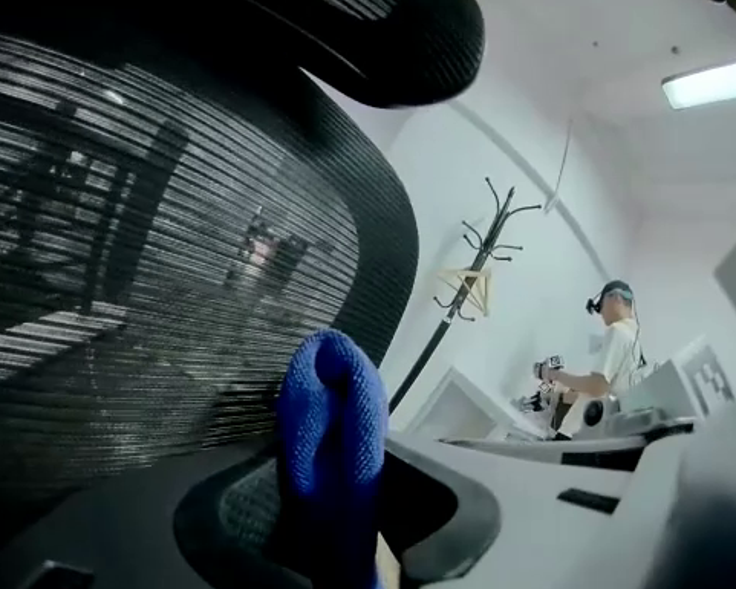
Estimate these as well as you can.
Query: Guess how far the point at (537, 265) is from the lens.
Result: The depth is 150.3 centimeters.
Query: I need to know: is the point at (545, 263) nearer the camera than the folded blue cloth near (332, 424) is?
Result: no
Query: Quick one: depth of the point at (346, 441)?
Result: Looks like 6.8 centimeters.
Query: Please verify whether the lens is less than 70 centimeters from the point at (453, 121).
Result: no
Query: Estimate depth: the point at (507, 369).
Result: The depth is 157.8 centimeters.
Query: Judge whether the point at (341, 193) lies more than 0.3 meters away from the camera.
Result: no
